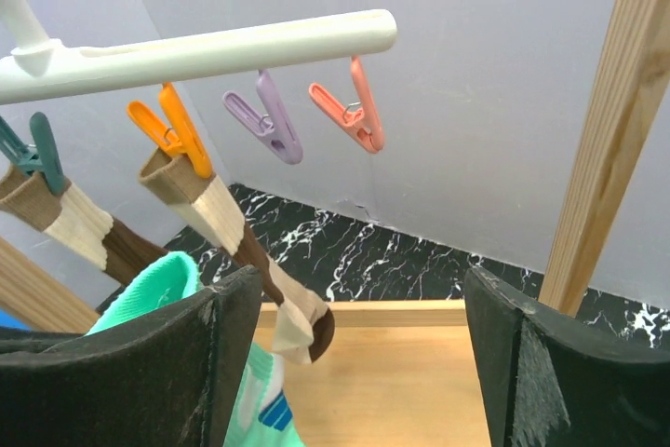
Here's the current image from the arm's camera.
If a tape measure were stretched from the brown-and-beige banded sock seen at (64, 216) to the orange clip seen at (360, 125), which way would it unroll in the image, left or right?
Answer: Right
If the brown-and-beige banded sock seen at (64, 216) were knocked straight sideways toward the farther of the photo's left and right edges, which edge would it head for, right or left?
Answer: Right
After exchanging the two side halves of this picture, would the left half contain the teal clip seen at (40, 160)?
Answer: No
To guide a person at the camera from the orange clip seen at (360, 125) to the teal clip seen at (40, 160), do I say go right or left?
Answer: Left
